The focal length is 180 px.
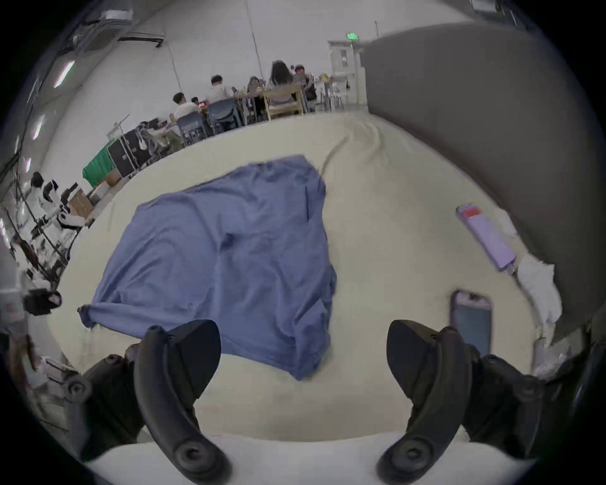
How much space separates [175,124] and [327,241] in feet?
15.023

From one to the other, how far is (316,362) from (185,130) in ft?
12.534

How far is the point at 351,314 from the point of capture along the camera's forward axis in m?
0.210

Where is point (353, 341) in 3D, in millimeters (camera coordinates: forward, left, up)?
(188, -60, -116)

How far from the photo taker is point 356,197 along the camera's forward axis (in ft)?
1.166

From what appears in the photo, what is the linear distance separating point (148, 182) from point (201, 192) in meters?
0.660

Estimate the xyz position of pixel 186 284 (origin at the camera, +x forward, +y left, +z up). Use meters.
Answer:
(0.263, 0.201, -0.071)

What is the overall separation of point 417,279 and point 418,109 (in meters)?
0.710

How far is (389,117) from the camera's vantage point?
74.1 cm

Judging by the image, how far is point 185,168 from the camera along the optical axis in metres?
0.686

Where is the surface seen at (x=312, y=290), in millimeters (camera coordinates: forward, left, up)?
(225, -12, -62)

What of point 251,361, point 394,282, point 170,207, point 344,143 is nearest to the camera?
point 251,361

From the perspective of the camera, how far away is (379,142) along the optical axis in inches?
21.41

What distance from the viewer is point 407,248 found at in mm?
259

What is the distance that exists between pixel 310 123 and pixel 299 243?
84.3 cm

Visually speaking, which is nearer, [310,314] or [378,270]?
[310,314]

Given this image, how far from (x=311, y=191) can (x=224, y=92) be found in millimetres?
3111

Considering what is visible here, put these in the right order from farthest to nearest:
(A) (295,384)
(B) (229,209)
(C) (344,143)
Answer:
(C) (344,143) → (B) (229,209) → (A) (295,384)

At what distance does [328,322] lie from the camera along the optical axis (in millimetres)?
207

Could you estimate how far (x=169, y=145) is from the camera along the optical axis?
2905mm

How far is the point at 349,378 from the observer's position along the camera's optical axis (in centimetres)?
16.0

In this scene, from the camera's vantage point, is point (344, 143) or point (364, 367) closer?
point (364, 367)
